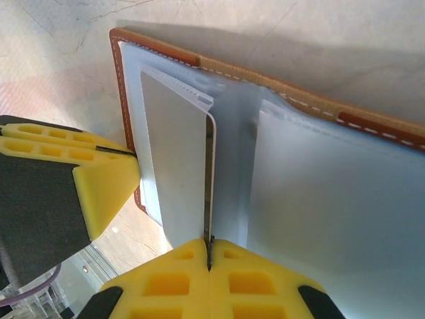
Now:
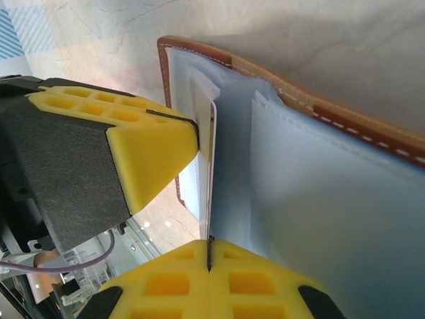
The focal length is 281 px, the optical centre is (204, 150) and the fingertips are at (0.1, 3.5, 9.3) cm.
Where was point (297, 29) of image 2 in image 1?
[334, 46]
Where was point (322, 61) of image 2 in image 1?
[365, 86]
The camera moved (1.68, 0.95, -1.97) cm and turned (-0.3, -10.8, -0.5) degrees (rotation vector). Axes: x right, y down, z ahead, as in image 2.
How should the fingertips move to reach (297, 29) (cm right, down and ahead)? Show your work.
Match in image 1: (334, 46)
Lens distortion: small
Without the rotation = (334, 46) rotated by (0.3, 10.8, 0.5) degrees = (407, 34)
Shift in x = 407 - 297 = 110 px
Pixels from centre = 407 - 204 = 203 px
Depth = (focal length * move right - pixels from centre * move ahead) / shift = (281 * 1.68 - 203 * (-1.97)) / 110 = (472.08 - (-399.91)) / 110 = 871.99 / 110 = 7.9 cm
Right of the camera = (x - centre x) * depth / focal length = (297 - 204) * 7.9 / 281 = 2.6 cm
Down from the camera = (y - centre y) * depth / focal length = (29 - 150) * 7.9 / 281 = -3.4 cm
From the fingertips = (right, down, depth) - fingertips = (2.6, -3.4, 7.9) - (0.1, 3.5, 9.3) = (2.5, -6.9, -1.4) cm
If I closed now, would that point be between the fingertips? no
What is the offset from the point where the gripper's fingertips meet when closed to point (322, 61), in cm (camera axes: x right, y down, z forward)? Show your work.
Match in image 1: (365, 86)
Lens distortion: small
Without the rotation = (365, 86) rotated by (0.3, 10.8, 0.5) degrees = (446, 77)
Shift in x = 446 - 322 = 124 px
Pixels from centre = 446 - 204 = 242 px
Depth = (focal length * move right - pixels from centre * move ahead) / shift = (281 * 1.68 - 242 * (-1.97)) / 124 = (472.08 - (-476.74)) / 124 = 948.82 / 124 = 7.7 cm
Right of the camera = (x - centre x) * depth / focal length = (322 - 204) * 7.7 / 281 = 3.2 cm
Down from the camera = (y - centre y) * depth / focal length = (61 - 150) * 7.7 / 281 = -2.4 cm
From the fingertips = (right, down, depth) - fingertips = (3.2, -2.4, 7.7) - (0.1, 3.5, 9.3) = (3.1, -5.9, -1.6) cm
If I closed now, would that point be between the fingertips? no
